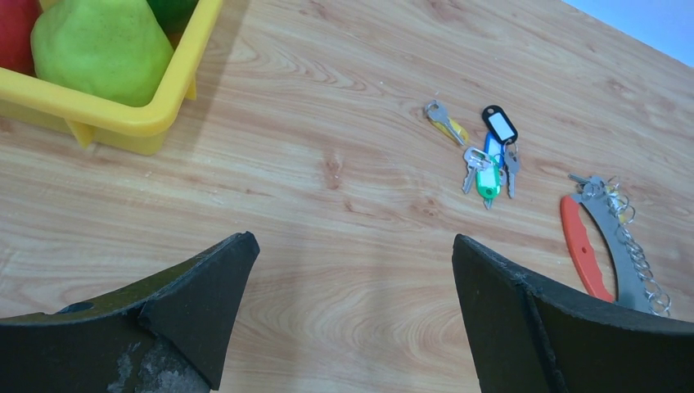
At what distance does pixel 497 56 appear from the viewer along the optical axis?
438 millimetres

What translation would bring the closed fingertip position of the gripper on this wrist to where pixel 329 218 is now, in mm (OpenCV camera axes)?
(-17, -4, 120)

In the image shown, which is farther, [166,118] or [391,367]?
[391,367]

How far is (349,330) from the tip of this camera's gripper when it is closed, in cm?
11.8

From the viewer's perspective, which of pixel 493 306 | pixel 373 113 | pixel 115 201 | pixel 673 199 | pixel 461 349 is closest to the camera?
pixel 493 306

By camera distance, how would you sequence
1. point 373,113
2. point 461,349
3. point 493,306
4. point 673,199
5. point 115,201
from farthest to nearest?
point 673,199 → point 373,113 → point 461,349 → point 115,201 → point 493,306

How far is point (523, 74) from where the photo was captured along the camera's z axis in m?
0.444

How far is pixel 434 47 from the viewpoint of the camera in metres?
0.398

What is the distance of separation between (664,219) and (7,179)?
0.631 metres

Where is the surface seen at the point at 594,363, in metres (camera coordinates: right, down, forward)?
(0.043, 0.029, 0.062)

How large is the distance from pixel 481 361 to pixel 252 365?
15.2 centimetres

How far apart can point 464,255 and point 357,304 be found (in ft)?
0.449

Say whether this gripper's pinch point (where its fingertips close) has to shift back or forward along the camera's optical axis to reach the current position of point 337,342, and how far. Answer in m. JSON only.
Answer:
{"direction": "forward", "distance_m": 0.087}

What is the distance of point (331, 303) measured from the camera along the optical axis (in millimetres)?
245

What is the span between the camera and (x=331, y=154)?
0.960 ft

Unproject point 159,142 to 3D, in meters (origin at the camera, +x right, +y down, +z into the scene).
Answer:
(-0.129, -0.038, 0.233)

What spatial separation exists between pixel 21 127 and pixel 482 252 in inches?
10.83

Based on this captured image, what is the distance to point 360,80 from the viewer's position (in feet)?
1.103

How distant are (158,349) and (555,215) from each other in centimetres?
38.1

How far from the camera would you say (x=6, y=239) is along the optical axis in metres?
0.194

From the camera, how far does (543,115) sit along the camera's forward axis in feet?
1.391

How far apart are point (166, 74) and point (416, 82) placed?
0.244 m

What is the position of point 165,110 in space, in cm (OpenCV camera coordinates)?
(-10.1, -4.8, 18.9)

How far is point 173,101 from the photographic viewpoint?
0.193 metres

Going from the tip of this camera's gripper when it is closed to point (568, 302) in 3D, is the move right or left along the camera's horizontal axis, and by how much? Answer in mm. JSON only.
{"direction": "right", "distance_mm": 52}

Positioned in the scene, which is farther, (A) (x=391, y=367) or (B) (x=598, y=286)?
(B) (x=598, y=286)

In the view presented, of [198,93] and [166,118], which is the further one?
[198,93]
